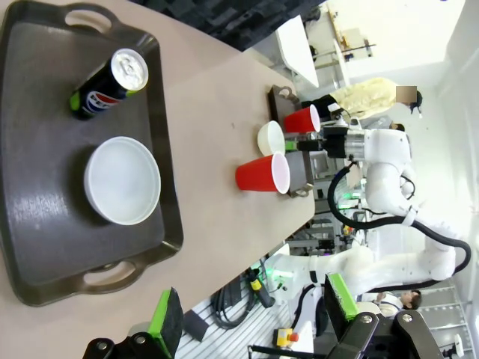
The estimated width of the red cup at (266, 173) is 78 mm.
The physical length of the red cup at (266, 173) comes to roughly 134 mm.
The Euclidean distance from the white bowl at (122, 181) to the can at (122, 76) measures 159 mm.
